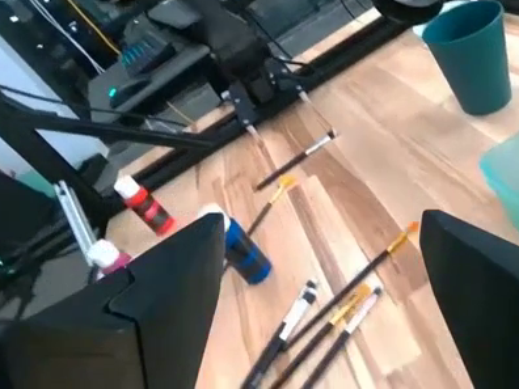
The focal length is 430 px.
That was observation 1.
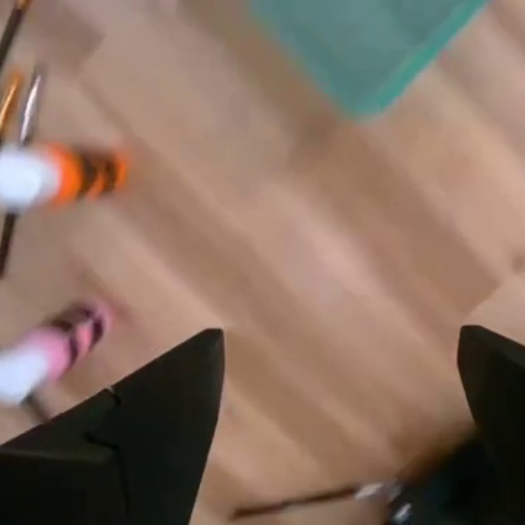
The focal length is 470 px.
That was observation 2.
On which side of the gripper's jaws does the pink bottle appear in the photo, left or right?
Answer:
left
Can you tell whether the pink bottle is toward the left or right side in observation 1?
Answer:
left
